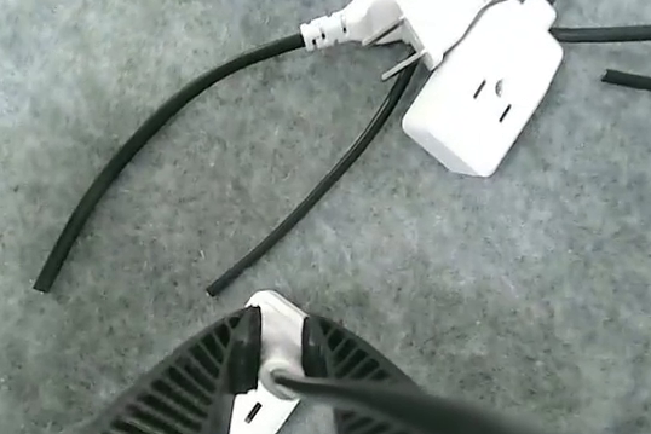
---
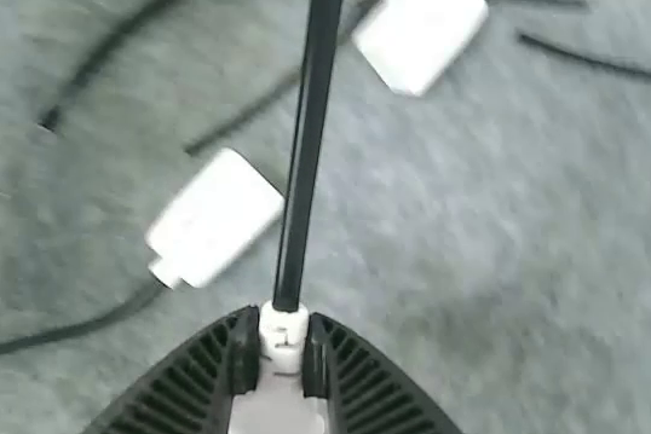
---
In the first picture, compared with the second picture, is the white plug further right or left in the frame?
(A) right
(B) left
(A) right
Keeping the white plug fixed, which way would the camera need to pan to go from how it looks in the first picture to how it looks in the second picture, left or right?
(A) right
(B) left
(A) right
